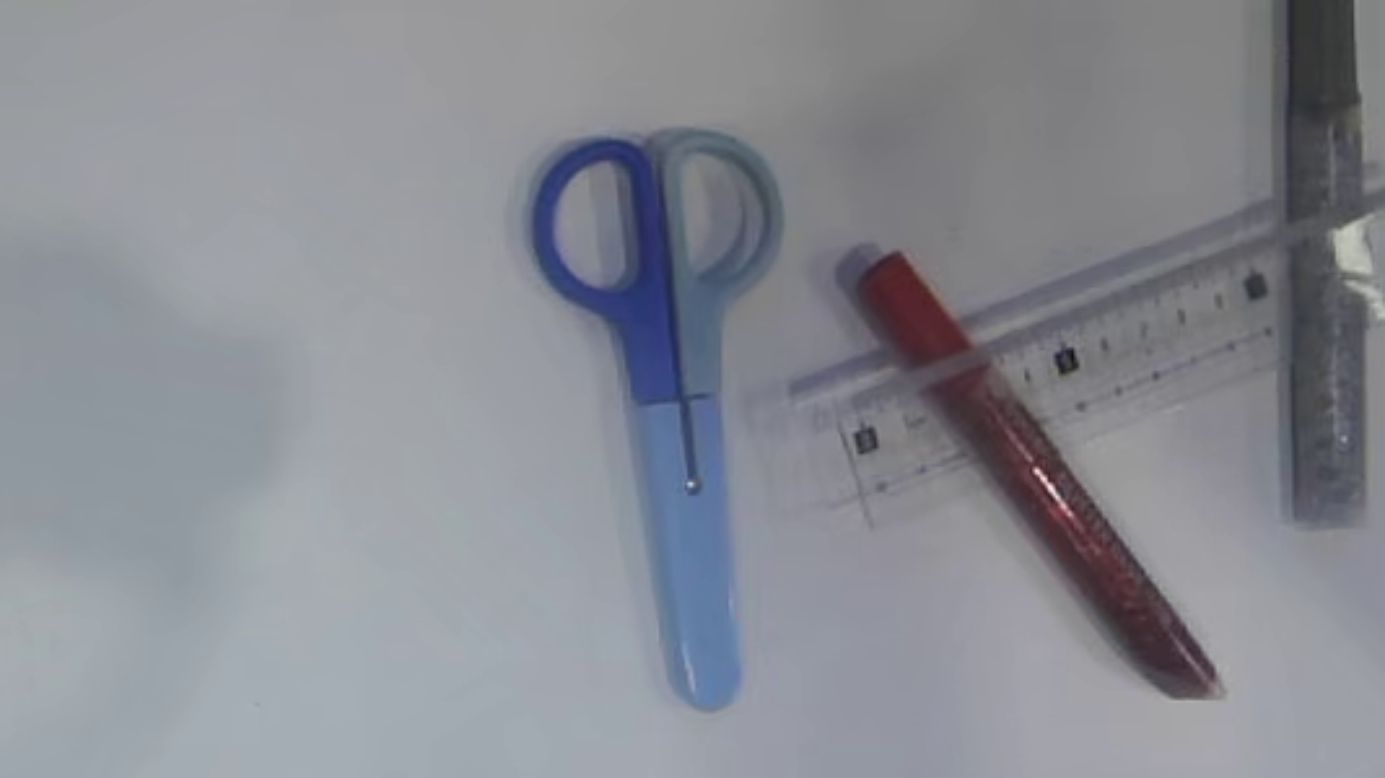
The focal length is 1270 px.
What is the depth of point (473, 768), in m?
0.274
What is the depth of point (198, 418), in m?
0.255
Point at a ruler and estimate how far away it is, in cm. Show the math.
Position in the image: (1168, 322)
Edges: (1064, 278), (1121, 425)
Span in the image = sqrt((1121 - 1064)^2 + (425 - 278)^2) = 158 px
Actual span ≈ 3.6 cm
Distance = focal length * actual span / span in the image = 1270 * 3.6 / 158 = 28.9 cm
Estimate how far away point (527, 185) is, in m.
0.264
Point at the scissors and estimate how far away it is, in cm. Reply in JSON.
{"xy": [665, 309], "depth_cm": 26.8}
